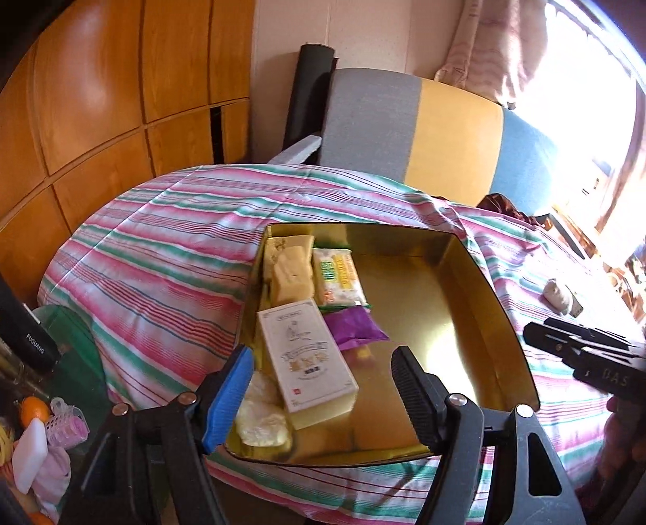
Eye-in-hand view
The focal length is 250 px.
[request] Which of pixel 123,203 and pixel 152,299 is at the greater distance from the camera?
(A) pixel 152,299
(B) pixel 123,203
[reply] B
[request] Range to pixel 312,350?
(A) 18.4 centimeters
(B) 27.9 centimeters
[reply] A
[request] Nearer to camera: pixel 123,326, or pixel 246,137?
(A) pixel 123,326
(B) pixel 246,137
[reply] A
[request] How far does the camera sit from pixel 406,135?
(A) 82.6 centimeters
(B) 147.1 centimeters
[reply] A
